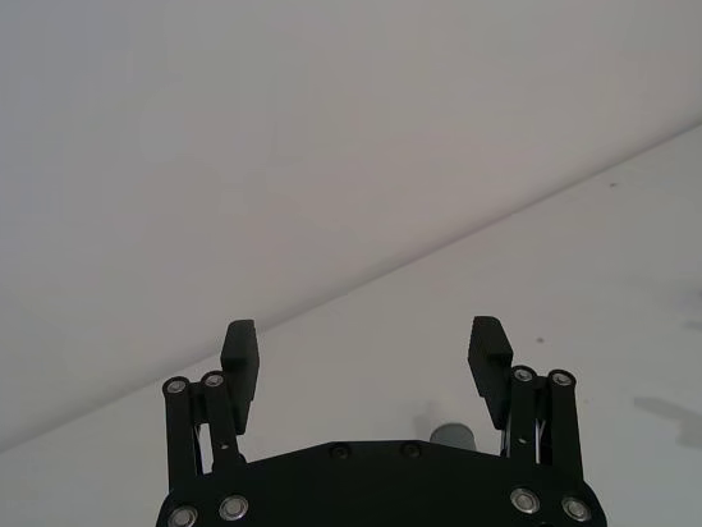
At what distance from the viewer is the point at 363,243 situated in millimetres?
459

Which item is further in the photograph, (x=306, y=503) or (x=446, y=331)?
(x=446, y=331)

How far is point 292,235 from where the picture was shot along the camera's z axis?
414 millimetres

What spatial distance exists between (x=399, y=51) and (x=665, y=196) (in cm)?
32.8

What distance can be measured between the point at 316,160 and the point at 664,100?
19.87 inches

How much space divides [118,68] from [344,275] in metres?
0.242

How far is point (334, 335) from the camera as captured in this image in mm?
377

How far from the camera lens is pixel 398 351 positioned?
13.98 inches

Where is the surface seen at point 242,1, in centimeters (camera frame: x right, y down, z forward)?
(-7.0, -16.8, 32.5)

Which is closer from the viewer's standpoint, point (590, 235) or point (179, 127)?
point (179, 127)

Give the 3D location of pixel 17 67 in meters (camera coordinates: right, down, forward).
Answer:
(-0.182, -0.107, 0.272)

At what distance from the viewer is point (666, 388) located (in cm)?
30.2

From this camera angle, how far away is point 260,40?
1.117 ft

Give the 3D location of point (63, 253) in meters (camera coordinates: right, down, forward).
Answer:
(-0.187, -0.006, 0.323)

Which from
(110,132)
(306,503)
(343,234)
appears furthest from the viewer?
(343,234)

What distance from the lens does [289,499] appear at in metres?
0.096

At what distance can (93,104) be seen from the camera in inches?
11.75

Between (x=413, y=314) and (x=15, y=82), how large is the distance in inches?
11.61

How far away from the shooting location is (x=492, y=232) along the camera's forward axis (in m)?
0.493

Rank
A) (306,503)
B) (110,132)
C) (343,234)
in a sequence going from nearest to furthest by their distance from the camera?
(306,503) < (110,132) < (343,234)

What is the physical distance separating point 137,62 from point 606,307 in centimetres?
36.2

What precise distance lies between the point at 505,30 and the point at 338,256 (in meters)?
0.261
